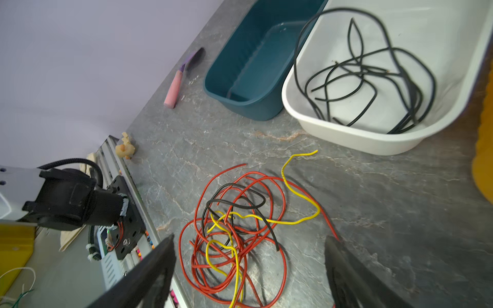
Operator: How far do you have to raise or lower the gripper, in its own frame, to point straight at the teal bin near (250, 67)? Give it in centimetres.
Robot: 6 centimetres up
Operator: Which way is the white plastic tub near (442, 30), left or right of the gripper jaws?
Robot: right
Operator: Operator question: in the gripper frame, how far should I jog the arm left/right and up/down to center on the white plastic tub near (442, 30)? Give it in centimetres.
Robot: 25 centimetres right / 11 centimetres up
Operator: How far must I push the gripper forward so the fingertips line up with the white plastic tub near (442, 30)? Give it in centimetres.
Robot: 20 centimetres
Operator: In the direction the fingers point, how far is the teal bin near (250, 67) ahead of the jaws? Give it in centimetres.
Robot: 35 centimetres
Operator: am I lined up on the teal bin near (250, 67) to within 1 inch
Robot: no
